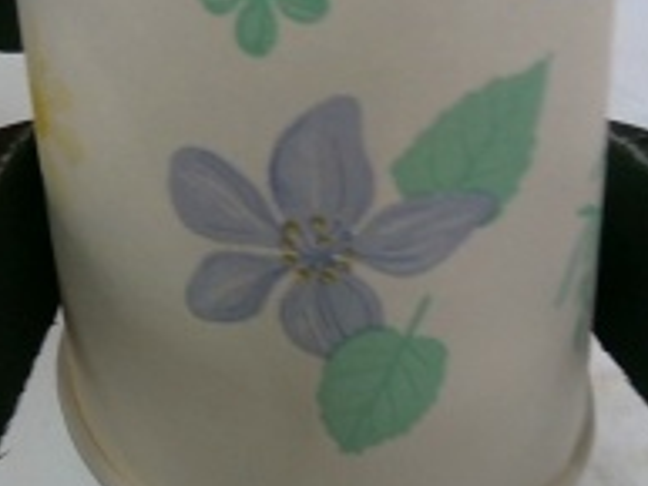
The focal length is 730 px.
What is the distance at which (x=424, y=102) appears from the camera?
0.221 feet

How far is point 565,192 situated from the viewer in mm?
80

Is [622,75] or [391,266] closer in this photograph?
[391,266]

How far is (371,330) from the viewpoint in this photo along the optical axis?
76mm

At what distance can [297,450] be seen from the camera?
0.081m

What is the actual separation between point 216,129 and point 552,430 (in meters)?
0.056

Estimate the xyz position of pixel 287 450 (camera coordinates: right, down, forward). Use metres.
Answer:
(-0.004, 0.023, 0.081)

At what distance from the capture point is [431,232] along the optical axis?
0.073 metres

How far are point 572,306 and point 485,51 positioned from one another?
35mm

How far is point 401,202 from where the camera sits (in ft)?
0.232

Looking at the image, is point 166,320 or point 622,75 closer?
point 166,320

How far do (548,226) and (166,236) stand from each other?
40 millimetres

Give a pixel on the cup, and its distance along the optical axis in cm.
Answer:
(313, 139), 6.8 cm

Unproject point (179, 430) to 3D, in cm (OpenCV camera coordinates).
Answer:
(-1.7, 2.2, 8.5)

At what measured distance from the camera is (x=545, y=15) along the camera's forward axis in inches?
2.73

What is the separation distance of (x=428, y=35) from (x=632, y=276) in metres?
0.050

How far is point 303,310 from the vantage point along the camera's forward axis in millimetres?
74
